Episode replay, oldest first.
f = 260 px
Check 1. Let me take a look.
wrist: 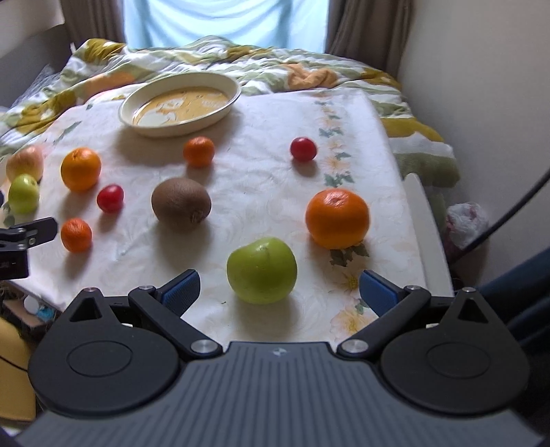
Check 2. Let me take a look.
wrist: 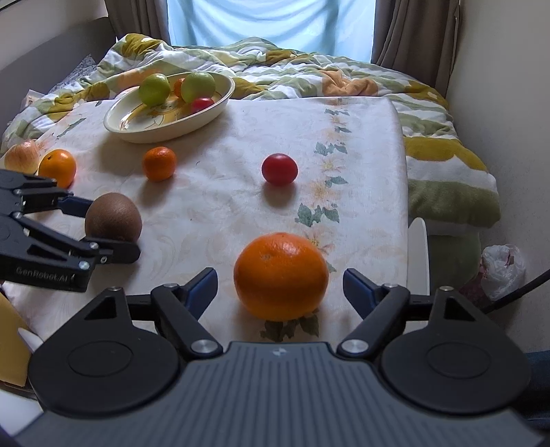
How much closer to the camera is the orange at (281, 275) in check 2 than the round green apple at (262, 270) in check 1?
34 mm
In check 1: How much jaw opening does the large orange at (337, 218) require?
56 mm
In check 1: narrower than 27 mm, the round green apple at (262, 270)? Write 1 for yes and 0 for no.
0
